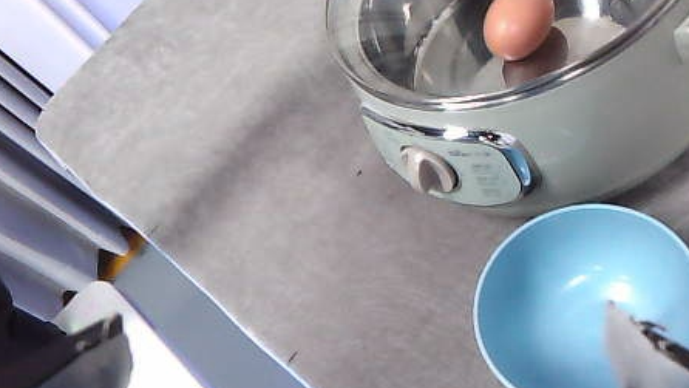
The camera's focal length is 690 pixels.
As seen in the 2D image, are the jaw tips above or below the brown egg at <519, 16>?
below
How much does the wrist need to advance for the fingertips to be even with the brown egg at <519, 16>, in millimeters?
355
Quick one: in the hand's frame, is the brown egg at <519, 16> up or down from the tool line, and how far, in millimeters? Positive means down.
-19
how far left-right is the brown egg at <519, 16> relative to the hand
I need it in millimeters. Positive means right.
96
